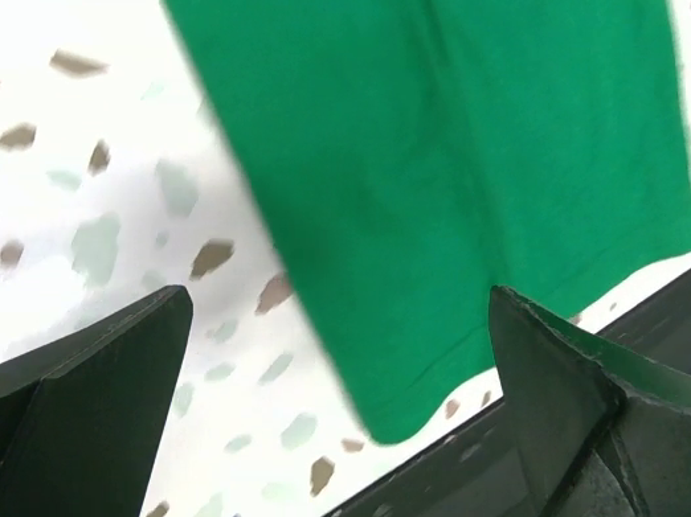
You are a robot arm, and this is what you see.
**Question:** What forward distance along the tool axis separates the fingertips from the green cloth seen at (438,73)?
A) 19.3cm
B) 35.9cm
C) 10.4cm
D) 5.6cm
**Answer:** C)

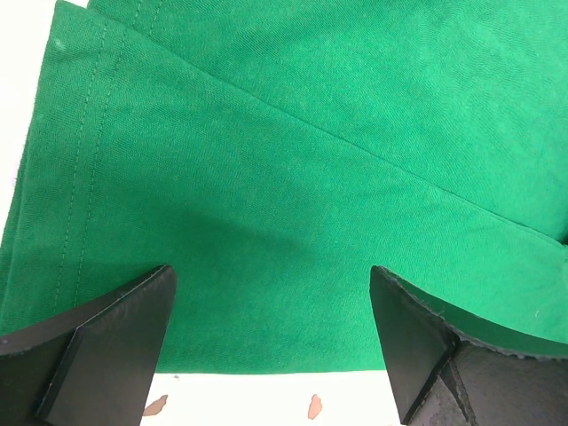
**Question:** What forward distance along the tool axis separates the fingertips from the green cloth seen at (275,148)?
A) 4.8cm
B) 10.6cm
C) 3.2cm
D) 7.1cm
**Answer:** A)

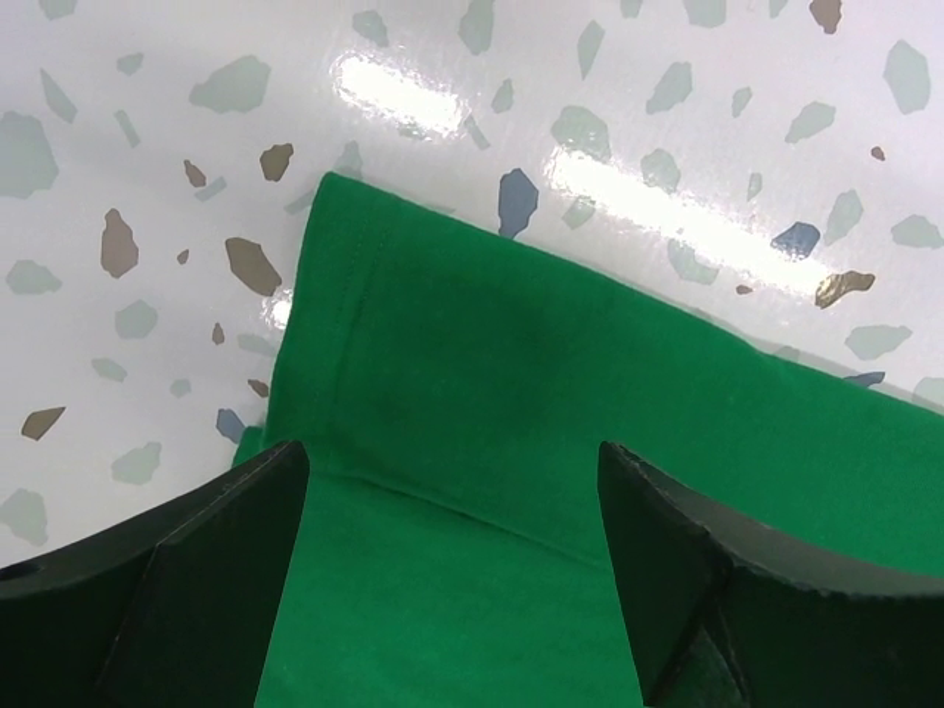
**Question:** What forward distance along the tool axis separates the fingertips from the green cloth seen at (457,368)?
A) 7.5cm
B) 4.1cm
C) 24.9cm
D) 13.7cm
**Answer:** B)

